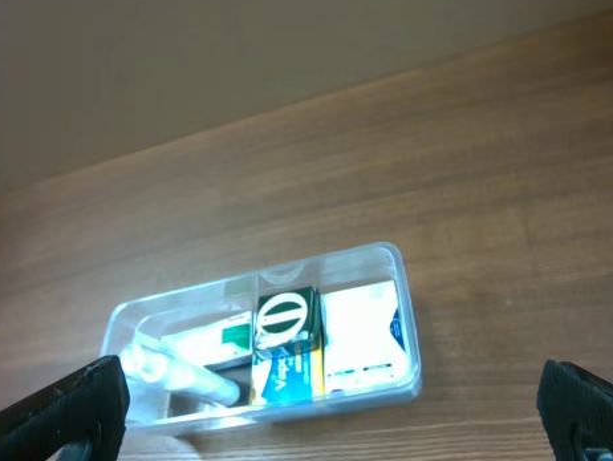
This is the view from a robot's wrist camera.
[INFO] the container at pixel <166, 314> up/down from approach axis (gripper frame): 22 centimeters down.
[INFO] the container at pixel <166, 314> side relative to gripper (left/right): Left.
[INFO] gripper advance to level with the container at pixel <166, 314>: 32 centimeters.
